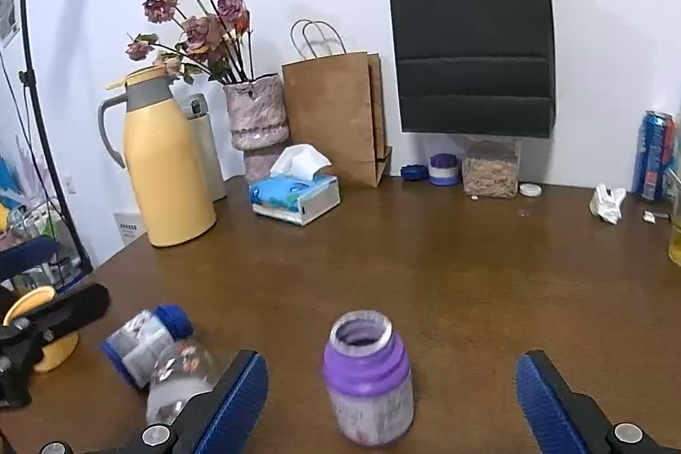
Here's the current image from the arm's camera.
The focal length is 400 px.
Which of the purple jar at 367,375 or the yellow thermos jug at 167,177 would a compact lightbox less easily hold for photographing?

The yellow thermos jug.

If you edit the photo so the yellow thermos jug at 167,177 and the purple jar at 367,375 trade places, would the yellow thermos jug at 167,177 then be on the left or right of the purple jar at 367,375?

Right.

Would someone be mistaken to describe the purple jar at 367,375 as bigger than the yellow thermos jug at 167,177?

Yes.

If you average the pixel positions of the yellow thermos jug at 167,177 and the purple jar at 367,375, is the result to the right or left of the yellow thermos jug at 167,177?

Right.

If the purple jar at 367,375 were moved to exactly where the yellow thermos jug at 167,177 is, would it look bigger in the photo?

No.

